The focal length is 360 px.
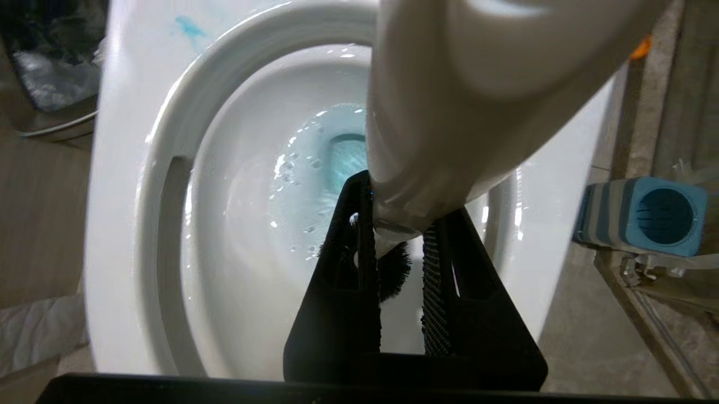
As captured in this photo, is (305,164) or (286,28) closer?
(286,28)

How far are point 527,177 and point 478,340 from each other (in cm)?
23.4

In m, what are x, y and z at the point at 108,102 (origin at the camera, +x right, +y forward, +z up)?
(-0.199, 0.281, 0.076)

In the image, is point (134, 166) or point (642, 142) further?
point (642, 142)

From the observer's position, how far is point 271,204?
419 mm

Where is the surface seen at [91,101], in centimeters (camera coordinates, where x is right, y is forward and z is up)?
(-31.1, 41.1, 11.3)

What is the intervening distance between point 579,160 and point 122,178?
1.159 feet

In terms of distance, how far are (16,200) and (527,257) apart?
0.713m

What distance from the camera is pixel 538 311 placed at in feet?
0.915

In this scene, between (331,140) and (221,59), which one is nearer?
(221,59)

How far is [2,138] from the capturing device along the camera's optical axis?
1.683ft

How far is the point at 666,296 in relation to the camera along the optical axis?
21.97 inches

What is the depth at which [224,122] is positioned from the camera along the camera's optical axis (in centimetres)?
35.3

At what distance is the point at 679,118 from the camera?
0.640 metres

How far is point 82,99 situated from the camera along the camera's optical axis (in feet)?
1.477

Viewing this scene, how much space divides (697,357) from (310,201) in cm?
72.0

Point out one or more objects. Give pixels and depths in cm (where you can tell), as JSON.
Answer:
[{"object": "toilet brush", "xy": [449, 112]}, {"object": "white toilet bowl", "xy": [152, 169], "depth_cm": 28.4}, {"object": "blue-grey brush holder", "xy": [646, 215], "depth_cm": 52.2}]

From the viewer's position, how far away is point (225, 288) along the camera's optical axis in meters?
0.370
